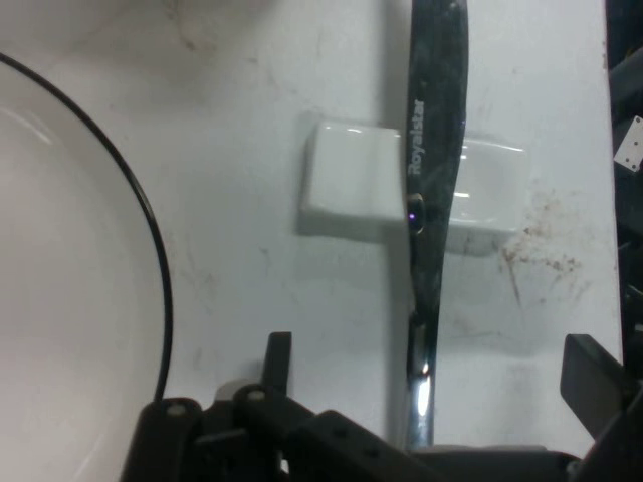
Relative to the camera, the white block @ [352, 185] sits at a depth of 7.7 inches.
The direct distance between the spot at pixel [326, 304] and the white plate @ [70, 302] works out to 3.3 inches.
Straight-line distance, the white block @ [352, 185] to the knife @ [434, 201]: 1.0 inches.
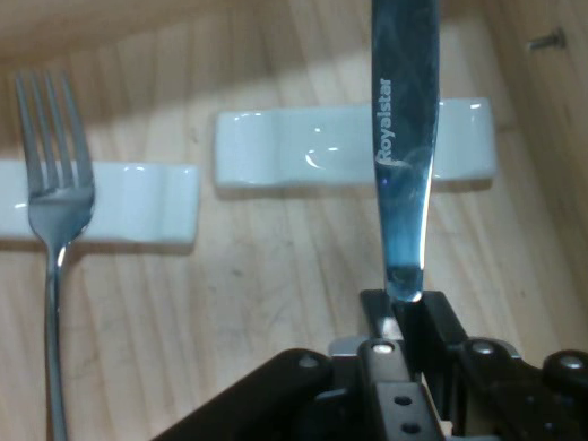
Relative to the camera, the fork @ [50, 228] sits at a depth of 11.2 inches.
The direct distance between the fork @ [50, 228] and the spot at pixel [23, 206] works out to 0.6 inches.
Straight-line distance, the spot at pixel [325, 235] to the spot at pixel [11, 213]: 5.2 inches.
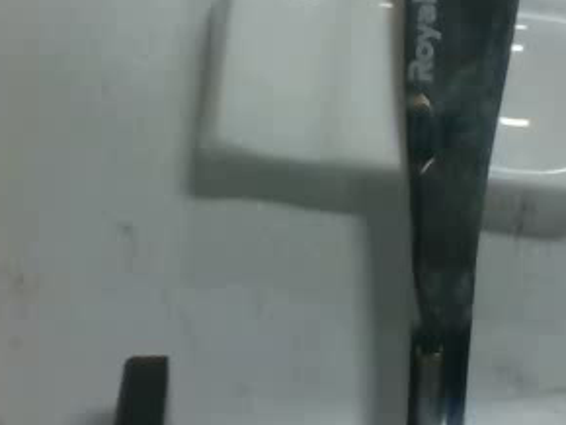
Relative to the camera, the spot at pixel [559, 396] sits at a depth of 8.3 inches.
The direct distance between the knife @ [461, 63] and the spot at pixel [227, 188] works out to 1.8 inches.
Straight-line distance, the small white block @ [305, 82] to the spot at pixel [186, 361]: 2.1 inches.
